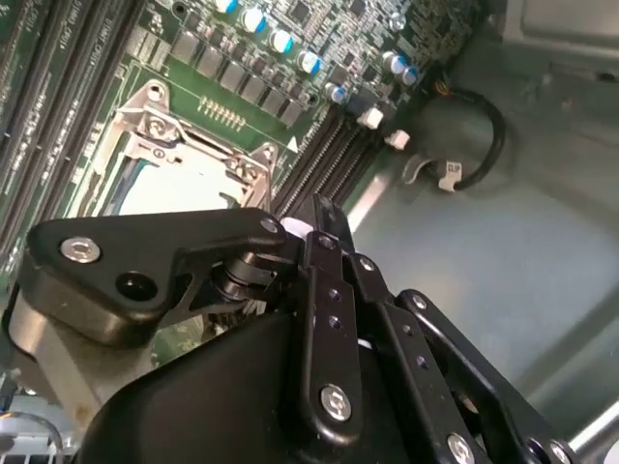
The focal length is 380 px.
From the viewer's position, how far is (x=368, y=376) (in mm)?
81

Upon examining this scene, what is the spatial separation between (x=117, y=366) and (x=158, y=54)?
5.07 inches

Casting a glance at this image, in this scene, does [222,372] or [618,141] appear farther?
[618,141]

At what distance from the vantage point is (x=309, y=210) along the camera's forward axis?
14.6 centimetres

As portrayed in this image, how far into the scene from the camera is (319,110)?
184 mm

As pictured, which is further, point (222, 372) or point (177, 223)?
point (177, 223)

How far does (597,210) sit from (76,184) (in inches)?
7.89

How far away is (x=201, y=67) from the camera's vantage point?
0.495ft

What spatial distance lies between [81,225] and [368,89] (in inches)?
5.83

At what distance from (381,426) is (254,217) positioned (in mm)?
62

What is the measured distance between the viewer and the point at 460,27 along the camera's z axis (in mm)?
186

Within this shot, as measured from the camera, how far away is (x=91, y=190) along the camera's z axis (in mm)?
166

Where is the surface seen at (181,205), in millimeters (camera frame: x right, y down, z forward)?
(-59, -12, 178)

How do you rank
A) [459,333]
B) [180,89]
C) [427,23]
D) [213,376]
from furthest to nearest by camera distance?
1. [427,23]
2. [180,89]
3. [459,333]
4. [213,376]

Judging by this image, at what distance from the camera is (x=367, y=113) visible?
0.577ft

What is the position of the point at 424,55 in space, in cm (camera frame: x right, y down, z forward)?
(5.7, -8.7, 18.7)

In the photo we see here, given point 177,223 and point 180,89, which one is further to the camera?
point 180,89

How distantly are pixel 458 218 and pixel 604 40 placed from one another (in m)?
0.08

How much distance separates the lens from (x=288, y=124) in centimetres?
17.6

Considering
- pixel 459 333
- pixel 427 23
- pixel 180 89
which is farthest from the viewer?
pixel 427 23

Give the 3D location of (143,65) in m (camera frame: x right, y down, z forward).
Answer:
(-0.065, -0.065, 0.149)

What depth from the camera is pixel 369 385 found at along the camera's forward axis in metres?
0.08

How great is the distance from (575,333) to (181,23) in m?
0.18
